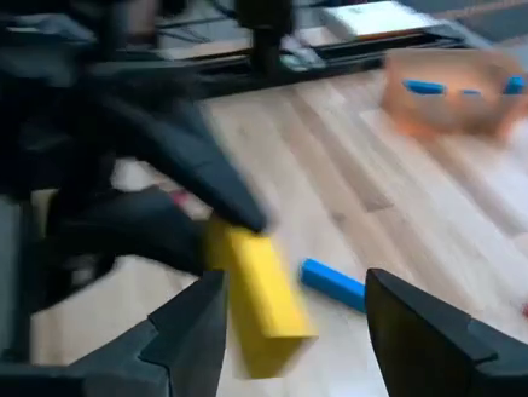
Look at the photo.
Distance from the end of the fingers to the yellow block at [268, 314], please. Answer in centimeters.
Estimated at 1.7 cm.

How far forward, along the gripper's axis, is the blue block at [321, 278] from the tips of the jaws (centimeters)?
Looks like 23.5 cm.

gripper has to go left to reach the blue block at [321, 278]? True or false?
False

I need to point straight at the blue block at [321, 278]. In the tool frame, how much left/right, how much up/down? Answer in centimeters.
You'd move 5.1 cm to the right and 12.7 cm down.

